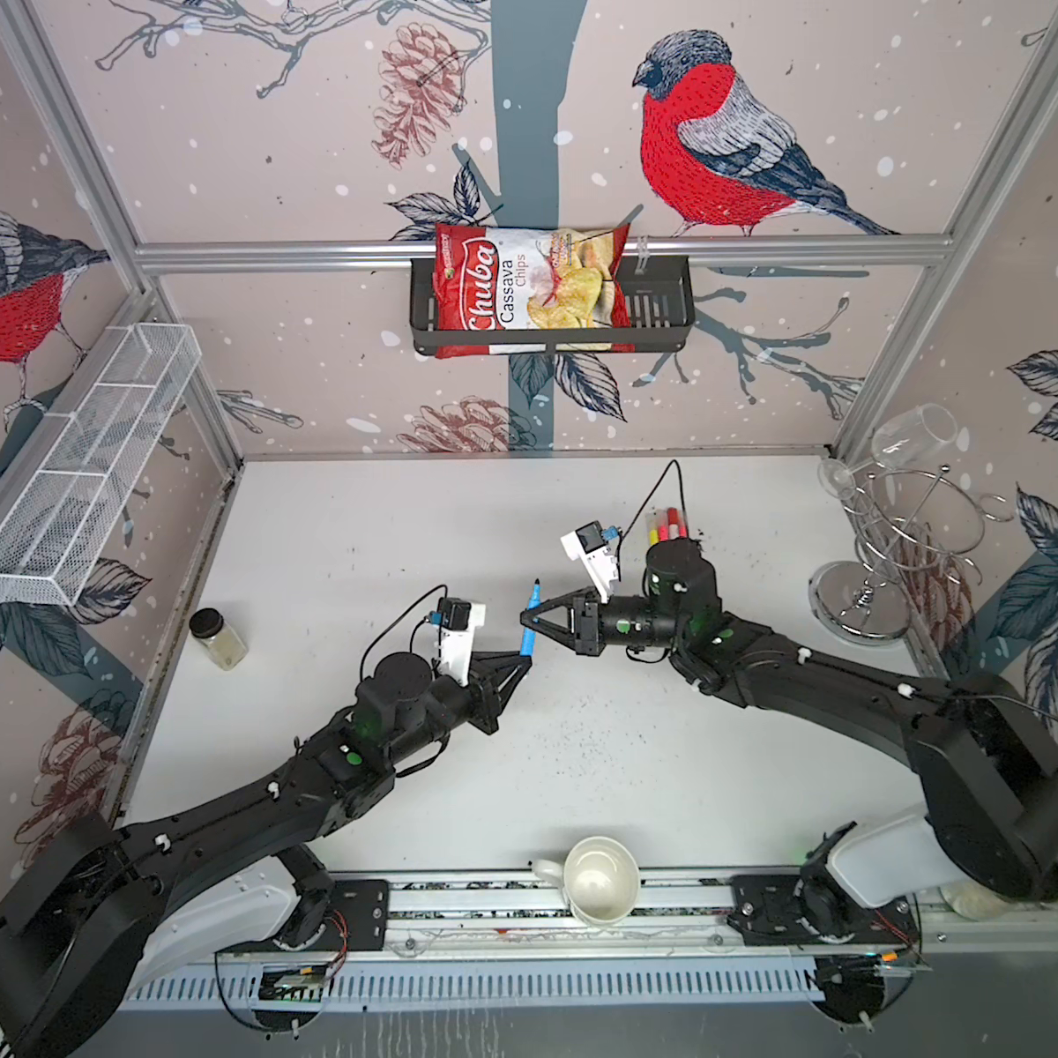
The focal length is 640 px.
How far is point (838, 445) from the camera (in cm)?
125.2
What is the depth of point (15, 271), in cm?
75.6
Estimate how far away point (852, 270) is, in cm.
100.0
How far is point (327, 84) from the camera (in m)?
0.81
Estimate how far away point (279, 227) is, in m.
0.93
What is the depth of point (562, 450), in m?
1.26
